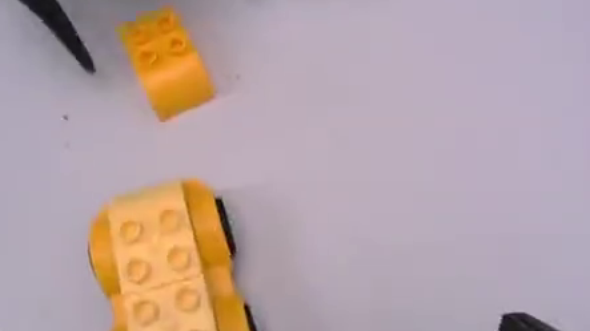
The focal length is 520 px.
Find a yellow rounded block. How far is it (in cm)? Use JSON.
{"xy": [172, 75], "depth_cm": 26.0}
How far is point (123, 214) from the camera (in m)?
0.212
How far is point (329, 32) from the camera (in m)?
0.289
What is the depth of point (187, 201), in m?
0.216
